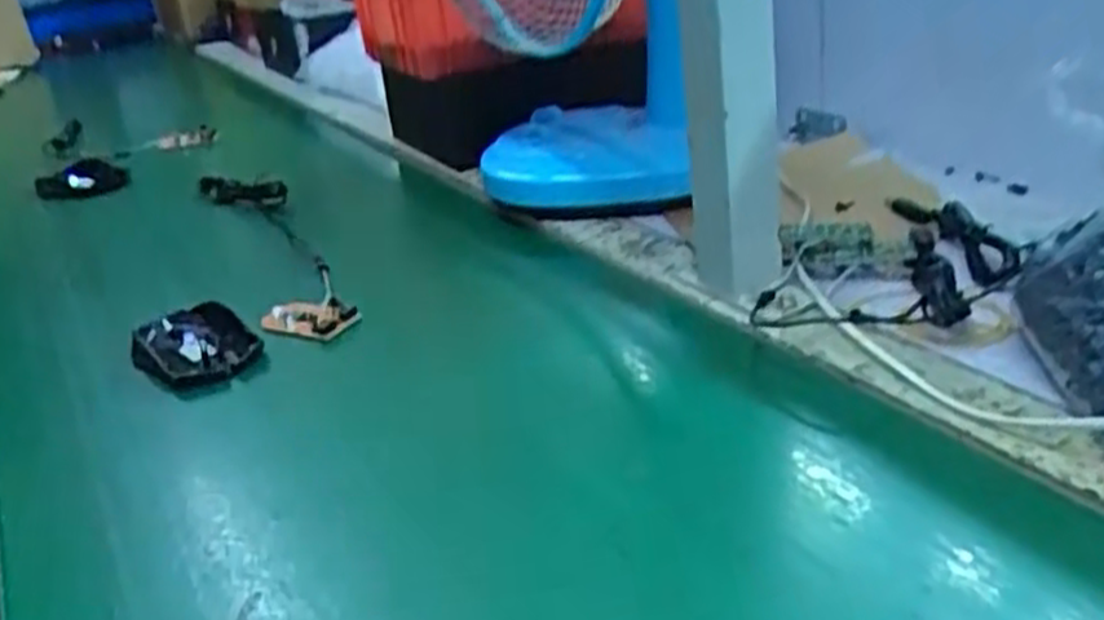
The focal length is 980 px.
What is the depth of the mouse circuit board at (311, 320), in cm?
66.6
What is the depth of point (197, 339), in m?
0.642
